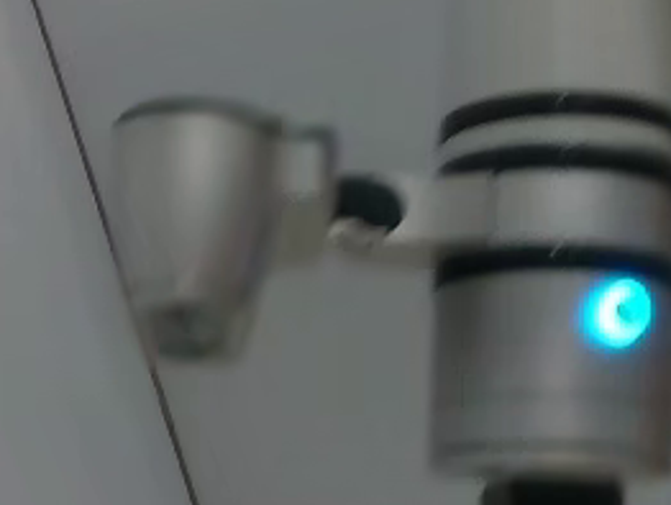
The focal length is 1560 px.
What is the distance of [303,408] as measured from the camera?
0.827 meters

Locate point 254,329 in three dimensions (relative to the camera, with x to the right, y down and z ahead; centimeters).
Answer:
(-4.2, 4.0, 81.6)

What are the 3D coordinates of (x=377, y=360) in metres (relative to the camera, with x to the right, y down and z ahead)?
(0.022, 0.056, 0.806)

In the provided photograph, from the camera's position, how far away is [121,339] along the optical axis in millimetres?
816

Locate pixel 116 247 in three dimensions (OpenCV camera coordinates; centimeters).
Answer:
(-11.6, -0.3, 82.1)

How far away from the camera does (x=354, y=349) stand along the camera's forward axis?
80.7 cm

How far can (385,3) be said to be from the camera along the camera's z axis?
741mm

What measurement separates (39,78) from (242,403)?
0.201 m

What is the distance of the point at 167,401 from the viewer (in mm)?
847

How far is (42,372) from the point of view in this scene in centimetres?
74.1

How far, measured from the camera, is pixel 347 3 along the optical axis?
2.446ft

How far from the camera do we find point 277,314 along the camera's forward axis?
81.1 centimetres

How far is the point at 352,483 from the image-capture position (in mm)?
835
